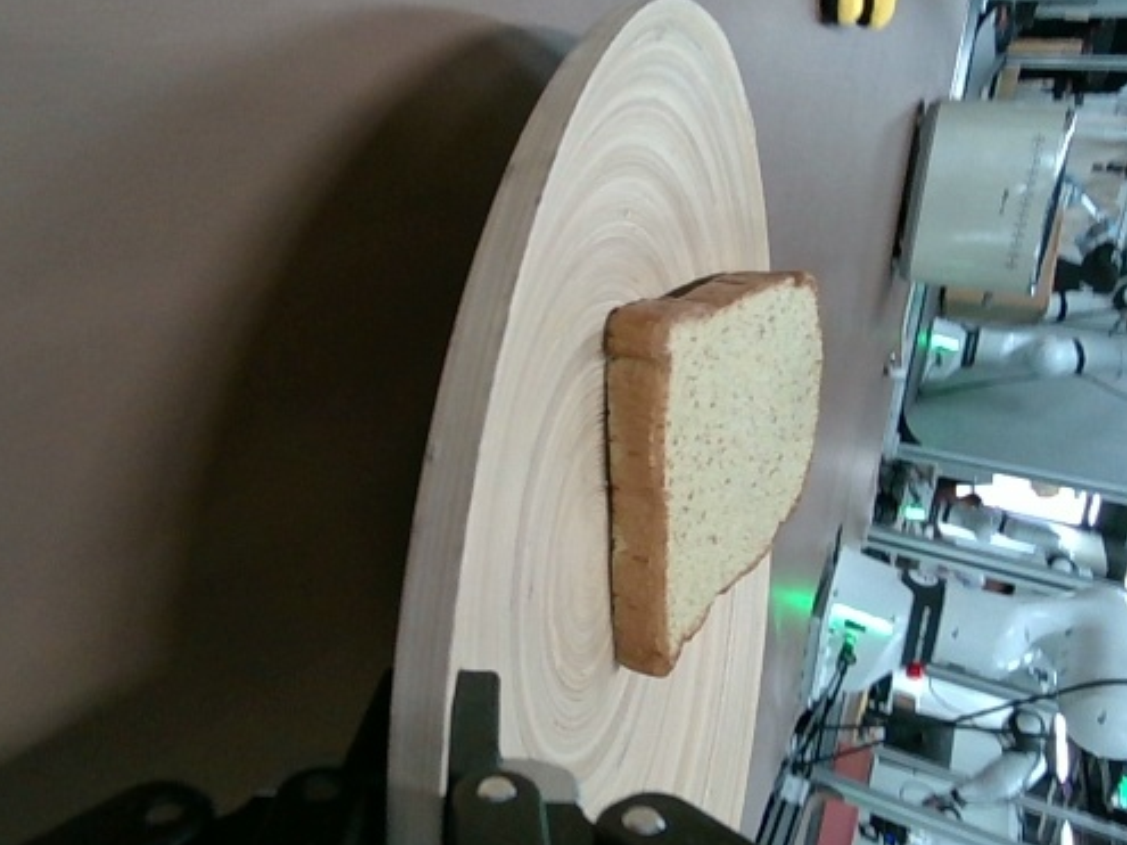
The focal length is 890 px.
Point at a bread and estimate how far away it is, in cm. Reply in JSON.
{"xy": [713, 367], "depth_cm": 24.7}
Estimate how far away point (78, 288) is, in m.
0.122
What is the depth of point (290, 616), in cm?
17.8
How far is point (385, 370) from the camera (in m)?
0.192
